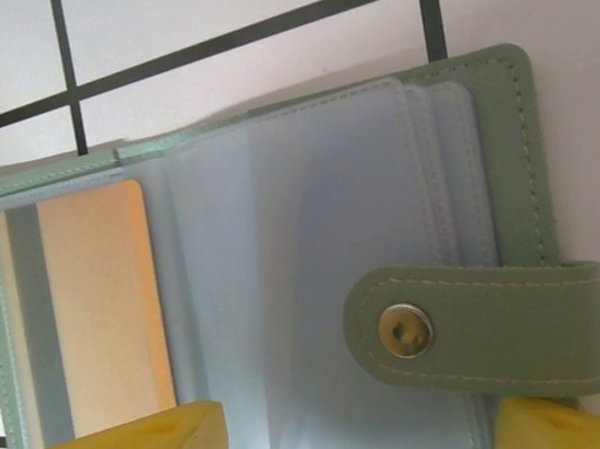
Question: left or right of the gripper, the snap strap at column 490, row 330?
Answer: right

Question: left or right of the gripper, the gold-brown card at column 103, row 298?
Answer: left

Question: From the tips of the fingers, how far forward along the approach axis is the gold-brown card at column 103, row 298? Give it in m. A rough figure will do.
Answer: 0.04m

